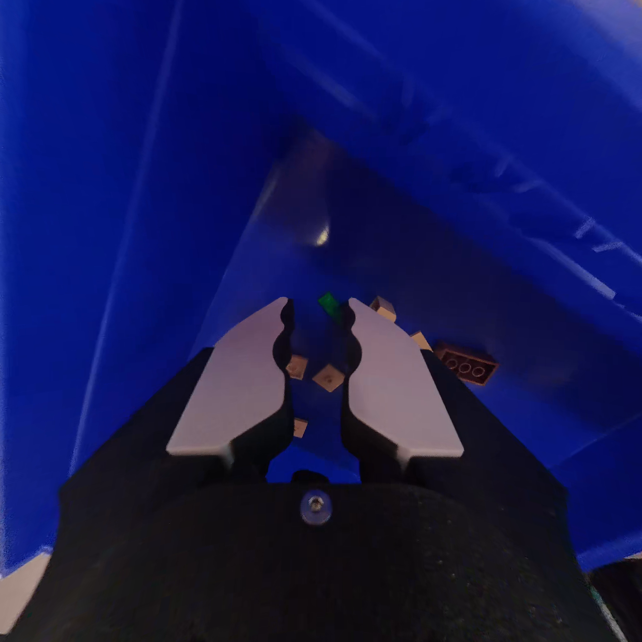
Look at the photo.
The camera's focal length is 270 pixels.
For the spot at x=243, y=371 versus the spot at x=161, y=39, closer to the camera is the spot at x=161, y=39.
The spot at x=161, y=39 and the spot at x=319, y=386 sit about 6 in from each other.
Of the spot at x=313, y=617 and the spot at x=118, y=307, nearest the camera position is the spot at x=313, y=617.
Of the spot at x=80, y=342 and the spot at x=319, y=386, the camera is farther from the spot at x=319, y=386.
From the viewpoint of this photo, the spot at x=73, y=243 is 2 in away.
